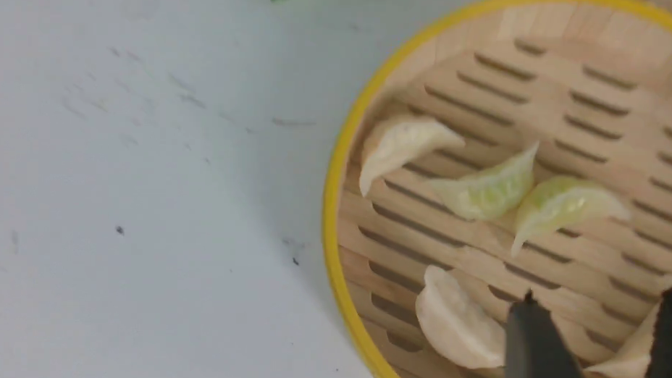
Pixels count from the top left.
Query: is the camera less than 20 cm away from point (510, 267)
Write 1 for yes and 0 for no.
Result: 0
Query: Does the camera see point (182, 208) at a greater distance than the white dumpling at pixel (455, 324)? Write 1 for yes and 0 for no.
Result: 1
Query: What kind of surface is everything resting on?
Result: It's a pale, whitish-grey surface with a few dark marks.
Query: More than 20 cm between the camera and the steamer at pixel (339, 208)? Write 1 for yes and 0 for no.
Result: 1
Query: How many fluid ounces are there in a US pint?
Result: 16 fluid ounces
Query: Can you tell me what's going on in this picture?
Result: Several white and pale green dumplings sit in a round, slatted steamer basket with a yellow rim, with dark gripper tips showing at the bottom edge.
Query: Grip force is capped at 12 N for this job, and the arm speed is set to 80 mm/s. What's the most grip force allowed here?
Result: 12 N
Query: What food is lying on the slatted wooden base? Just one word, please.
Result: Dumplings
